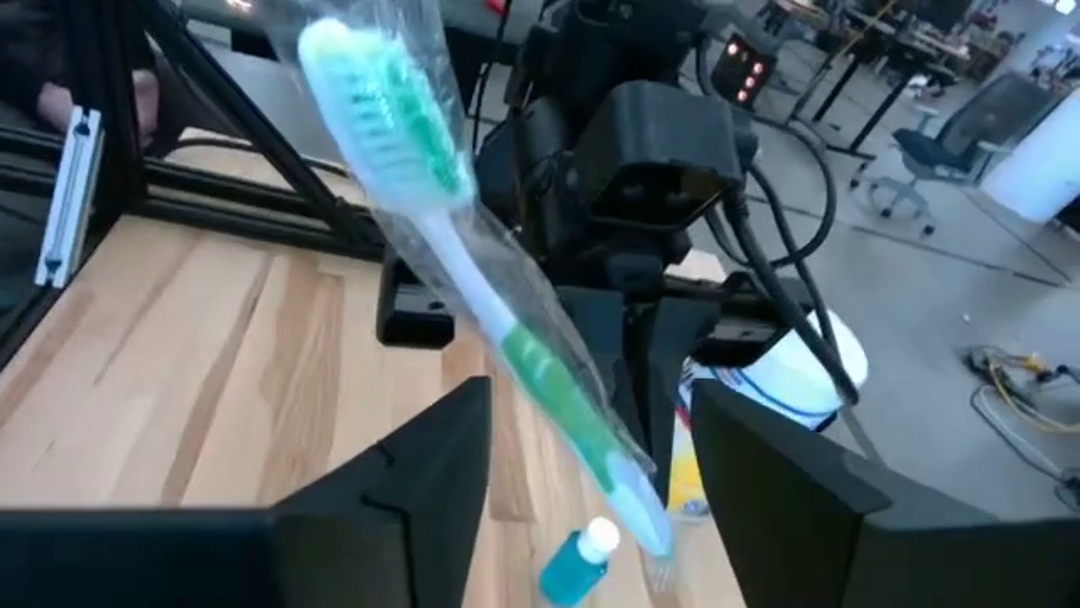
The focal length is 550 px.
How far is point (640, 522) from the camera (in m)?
0.160
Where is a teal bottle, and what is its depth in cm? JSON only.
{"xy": [576, 571], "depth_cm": 38.7}
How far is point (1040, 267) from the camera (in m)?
4.361
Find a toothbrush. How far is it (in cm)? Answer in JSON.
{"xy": [377, 102], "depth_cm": 8.2}
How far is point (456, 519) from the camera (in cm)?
7.9
